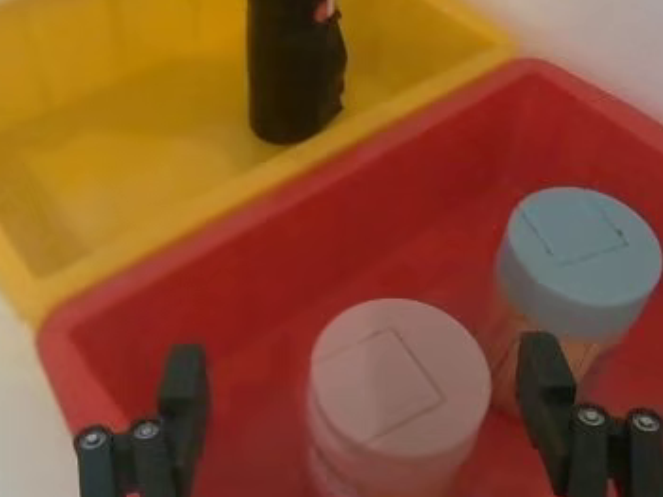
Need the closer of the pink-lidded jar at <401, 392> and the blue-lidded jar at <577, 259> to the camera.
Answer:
The pink-lidded jar.
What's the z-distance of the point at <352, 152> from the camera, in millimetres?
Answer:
Around 284 millimetres.
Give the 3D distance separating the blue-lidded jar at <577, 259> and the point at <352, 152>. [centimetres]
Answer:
Around 9.3 centimetres.
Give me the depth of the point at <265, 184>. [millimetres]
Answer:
Around 269 millimetres.
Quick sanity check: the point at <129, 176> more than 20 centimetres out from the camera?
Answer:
Yes.
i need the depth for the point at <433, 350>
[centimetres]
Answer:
Around 21.3 centimetres.
